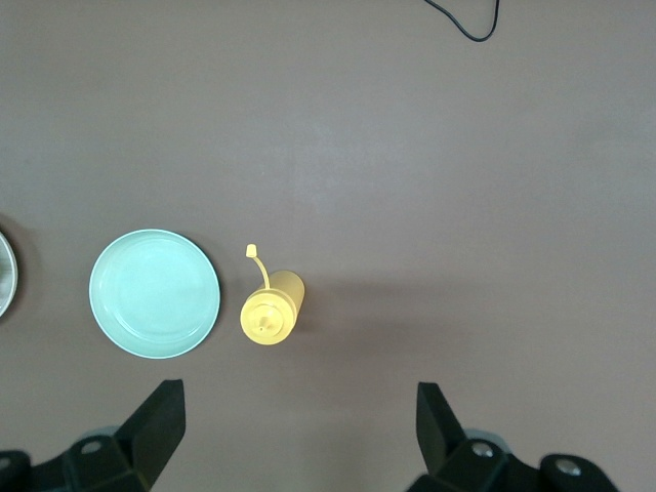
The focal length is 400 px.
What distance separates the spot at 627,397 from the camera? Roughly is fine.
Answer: 62 centimeters
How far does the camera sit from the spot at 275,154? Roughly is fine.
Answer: 60 centimeters
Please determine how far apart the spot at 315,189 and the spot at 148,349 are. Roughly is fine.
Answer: 36 centimeters
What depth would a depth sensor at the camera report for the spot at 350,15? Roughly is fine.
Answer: 57 centimeters
